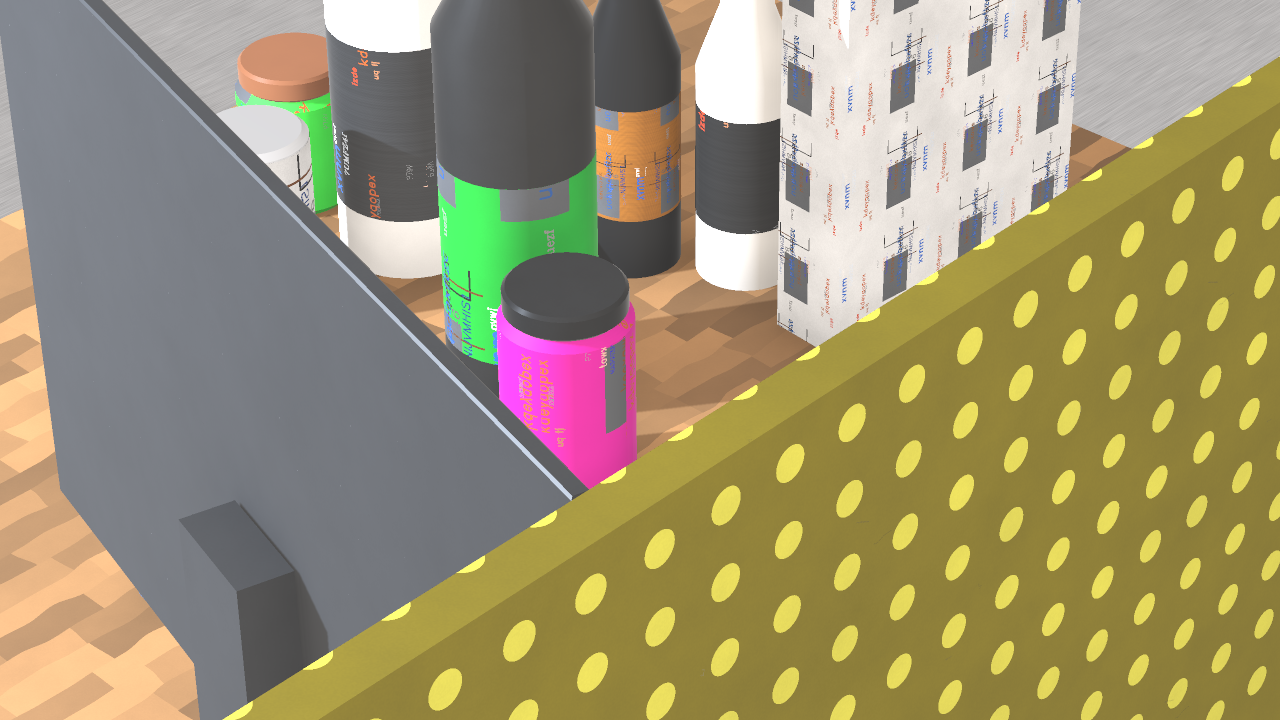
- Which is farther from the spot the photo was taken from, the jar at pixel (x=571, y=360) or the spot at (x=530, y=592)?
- The jar at pixel (x=571, y=360)
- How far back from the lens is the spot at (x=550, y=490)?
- About 1.06 meters
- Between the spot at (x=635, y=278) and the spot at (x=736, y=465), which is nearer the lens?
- The spot at (x=736, y=465)
